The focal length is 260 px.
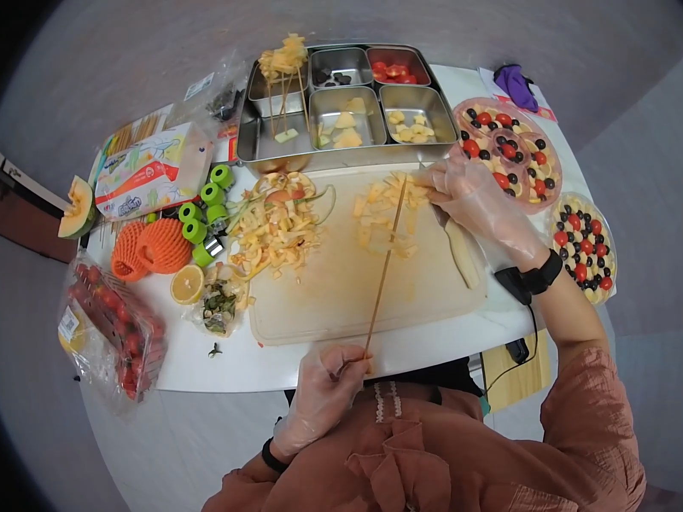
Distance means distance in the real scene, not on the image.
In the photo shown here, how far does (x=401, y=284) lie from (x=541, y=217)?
0.969ft

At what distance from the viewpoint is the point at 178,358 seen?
318 millimetres

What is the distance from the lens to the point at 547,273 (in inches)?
9.50

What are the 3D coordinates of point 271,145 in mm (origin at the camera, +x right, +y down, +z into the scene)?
(-140, -211, 465)

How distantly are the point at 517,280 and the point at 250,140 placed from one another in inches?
18.65

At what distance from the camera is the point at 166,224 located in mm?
315

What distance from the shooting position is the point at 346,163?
0.373 metres

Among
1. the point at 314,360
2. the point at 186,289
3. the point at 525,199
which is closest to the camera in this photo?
the point at 314,360

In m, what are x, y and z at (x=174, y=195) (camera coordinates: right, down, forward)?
(-0.255, -0.090, 0.332)

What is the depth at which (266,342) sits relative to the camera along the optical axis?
1.078 ft

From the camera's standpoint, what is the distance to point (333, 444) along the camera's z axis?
0.760ft

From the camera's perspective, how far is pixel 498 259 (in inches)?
11.85

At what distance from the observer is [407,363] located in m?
0.318

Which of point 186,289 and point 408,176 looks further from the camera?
point 408,176

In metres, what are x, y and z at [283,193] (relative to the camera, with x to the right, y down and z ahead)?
(-0.082, -0.087, 0.356)

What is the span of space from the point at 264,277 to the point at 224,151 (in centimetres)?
24.4

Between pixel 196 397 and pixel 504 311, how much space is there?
1122mm

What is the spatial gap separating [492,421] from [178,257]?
1351 millimetres

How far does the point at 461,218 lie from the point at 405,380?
0.291 metres

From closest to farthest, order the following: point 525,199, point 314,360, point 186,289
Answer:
point 314,360
point 186,289
point 525,199

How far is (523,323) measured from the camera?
0.326 m

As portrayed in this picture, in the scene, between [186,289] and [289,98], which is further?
[289,98]
